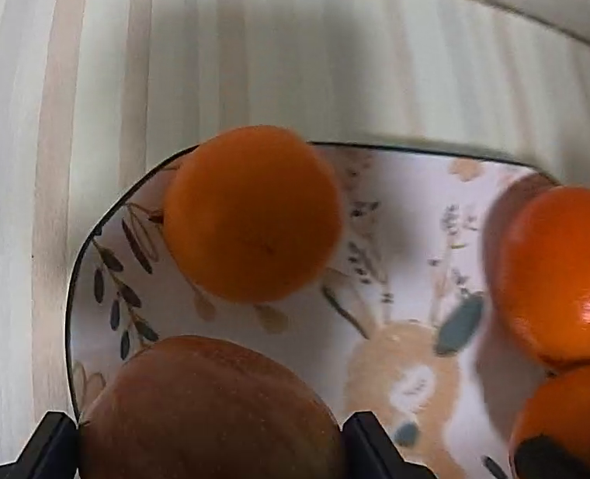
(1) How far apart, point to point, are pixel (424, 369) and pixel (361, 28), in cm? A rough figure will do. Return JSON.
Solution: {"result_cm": 18}
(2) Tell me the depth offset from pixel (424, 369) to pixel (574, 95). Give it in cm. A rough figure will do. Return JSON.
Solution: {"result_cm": 8}
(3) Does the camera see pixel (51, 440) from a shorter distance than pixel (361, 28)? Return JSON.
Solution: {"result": true}
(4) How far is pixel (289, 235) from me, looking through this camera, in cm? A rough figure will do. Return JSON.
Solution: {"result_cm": 15}
